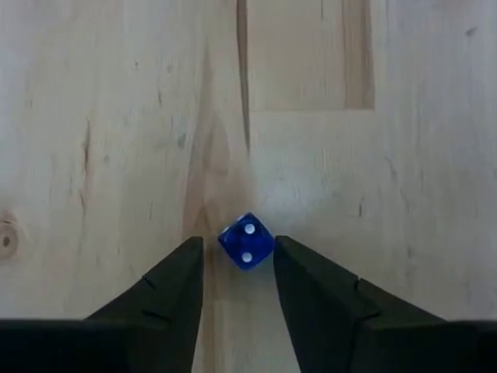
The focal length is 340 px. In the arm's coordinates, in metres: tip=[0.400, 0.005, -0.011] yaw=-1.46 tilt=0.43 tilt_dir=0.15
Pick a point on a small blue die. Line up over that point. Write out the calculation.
Small blue die: at (244, 238)
Going straight down, the gripper lands at: (240, 248)
Offset right in the image ≈ 0.001 m
Offset up in the image ≈ 0.004 m
Image right, in the arm's axes = (cos(yaw), sin(yaw)) = (cos(-1.46), sin(-1.46)) = (0.111, -0.994)
Image up, in the arm's axes = (-sin(yaw), cos(yaw)) = (0.994, 0.111)
Move = offset right × image right + offset up × image up = 0.001 × (0.111, -0.994) + 0.004 × (0.994, 0.111) = (0.004, -0.001) m
Target = tip + move = (0.400, 0.005) + (0.004, -0.001) = (0.404, 0.004) m
Distance to move = √(0.004² + (-0.001)²) = 0.004 m
Lined up before the move (within 0.02 m)? 0.004 < 0.02, so yes
